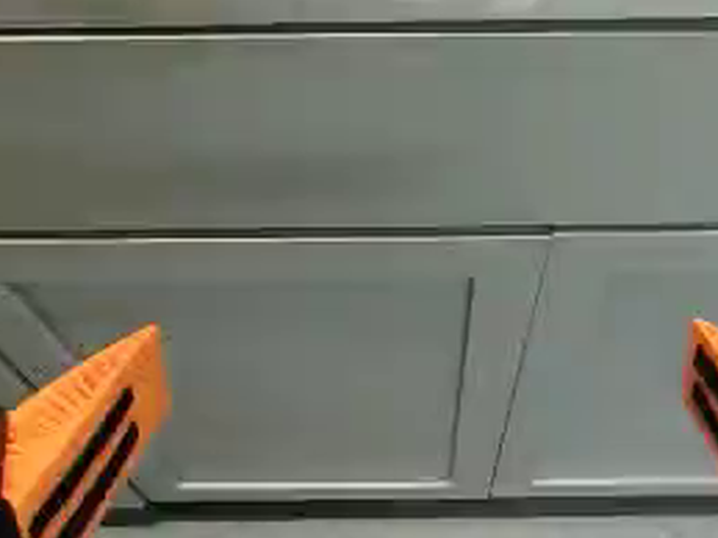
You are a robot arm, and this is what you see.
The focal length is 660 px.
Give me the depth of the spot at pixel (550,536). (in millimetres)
945
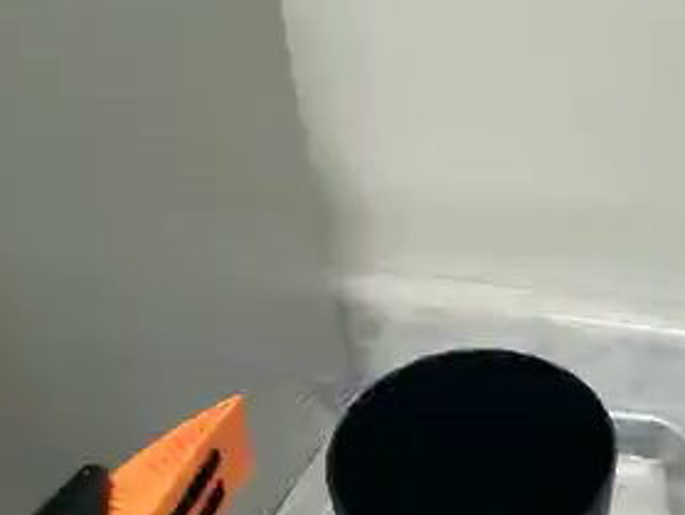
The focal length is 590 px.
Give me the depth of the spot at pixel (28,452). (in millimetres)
211
